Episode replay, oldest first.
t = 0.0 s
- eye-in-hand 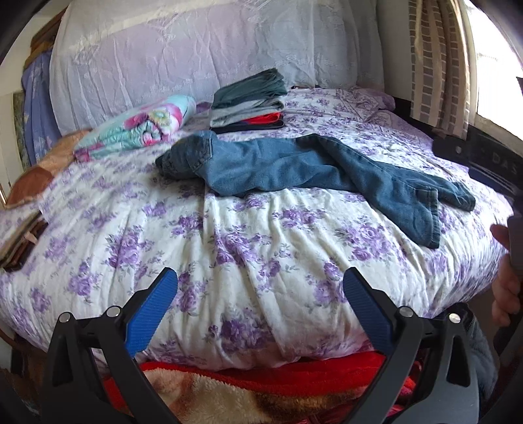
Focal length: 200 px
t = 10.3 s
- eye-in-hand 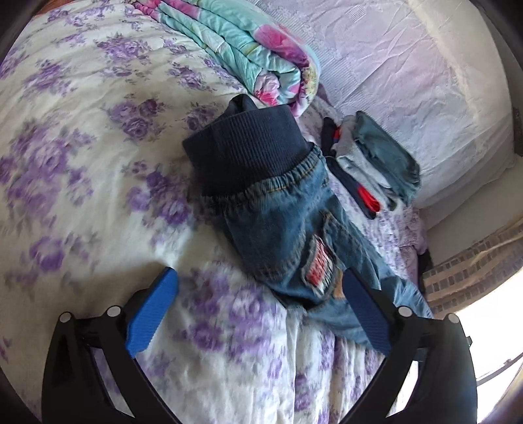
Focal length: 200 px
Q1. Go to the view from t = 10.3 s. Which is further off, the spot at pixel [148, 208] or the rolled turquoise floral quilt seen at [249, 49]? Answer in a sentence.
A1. Depth comparison of the spot at pixel [148, 208] and the rolled turquoise floral quilt seen at [249, 49]: the farther is the rolled turquoise floral quilt seen at [249, 49].

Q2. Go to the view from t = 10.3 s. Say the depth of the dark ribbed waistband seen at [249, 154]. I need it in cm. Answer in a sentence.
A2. From the lens, the dark ribbed waistband seen at [249, 154] is about 10.6 centimeters away.

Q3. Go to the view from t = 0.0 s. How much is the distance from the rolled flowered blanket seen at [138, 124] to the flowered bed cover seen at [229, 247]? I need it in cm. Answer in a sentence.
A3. The straight-line distance between the rolled flowered blanket seen at [138, 124] and the flowered bed cover seen at [229, 247] is 56.3 centimeters.

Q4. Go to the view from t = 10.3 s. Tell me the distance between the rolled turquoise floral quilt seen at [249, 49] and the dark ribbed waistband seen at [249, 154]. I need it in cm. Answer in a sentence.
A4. Taking depth into account, the rolled turquoise floral quilt seen at [249, 49] and the dark ribbed waistband seen at [249, 154] are 25.7 centimeters apart.

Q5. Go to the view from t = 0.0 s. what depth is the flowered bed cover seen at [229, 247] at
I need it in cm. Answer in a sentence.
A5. The camera is separated from the flowered bed cover seen at [229, 247] by 20.2 centimeters.

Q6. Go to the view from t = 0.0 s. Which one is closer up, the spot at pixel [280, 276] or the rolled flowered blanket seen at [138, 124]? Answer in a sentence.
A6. Of the two, the spot at pixel [280, 276] and the rolled flowered blanket seen at [138, 124], the one nearest the camera is the spot at pixel [280, 276].

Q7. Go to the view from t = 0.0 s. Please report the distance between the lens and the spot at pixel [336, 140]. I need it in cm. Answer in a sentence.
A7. From the look of it, the spot at pixel [336, 140] is 29.9 centimeters from the camera.

